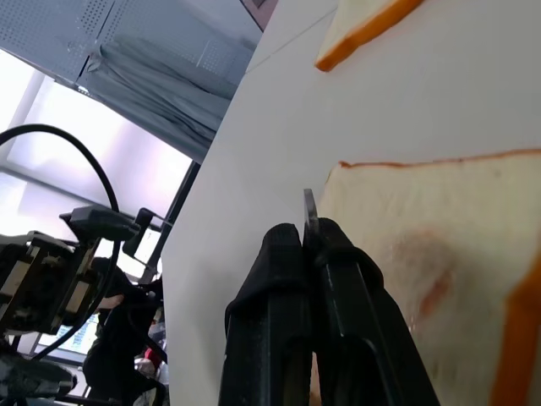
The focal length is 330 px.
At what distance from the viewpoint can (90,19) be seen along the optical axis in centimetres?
110.9

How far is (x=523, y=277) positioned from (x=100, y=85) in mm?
1307

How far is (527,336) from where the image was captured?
84mm

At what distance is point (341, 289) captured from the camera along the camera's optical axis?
63mm

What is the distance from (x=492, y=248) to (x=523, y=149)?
0.03 metres

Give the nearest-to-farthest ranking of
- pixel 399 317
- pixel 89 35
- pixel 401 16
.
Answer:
1. pixel 399 317
2. pixel 401 16
3. pixel 89 35

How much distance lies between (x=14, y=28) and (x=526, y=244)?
4.714ft

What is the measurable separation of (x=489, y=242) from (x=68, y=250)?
0.777 feet

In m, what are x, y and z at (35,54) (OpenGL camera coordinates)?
(-0.766, 0.498, -1.096)

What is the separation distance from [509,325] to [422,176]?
0.06m

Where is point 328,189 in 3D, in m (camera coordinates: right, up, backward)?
(0.034, 0.008, -0.184)

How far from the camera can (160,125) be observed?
1.19m

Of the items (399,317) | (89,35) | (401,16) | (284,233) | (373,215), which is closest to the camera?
(399,317)

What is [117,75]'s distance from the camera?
1.15 m

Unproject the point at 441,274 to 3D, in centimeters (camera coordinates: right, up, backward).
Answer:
(5.6, -2.3, -10.7)

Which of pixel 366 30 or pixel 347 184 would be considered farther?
pixel 366 30

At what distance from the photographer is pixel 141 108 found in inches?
46.29

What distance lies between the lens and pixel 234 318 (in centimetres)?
6.4

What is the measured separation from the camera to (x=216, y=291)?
0.29 meters

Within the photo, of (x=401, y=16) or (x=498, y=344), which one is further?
(x=401, y=16)

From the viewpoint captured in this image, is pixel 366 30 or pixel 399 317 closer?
pixel 399 317

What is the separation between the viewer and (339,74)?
251mm
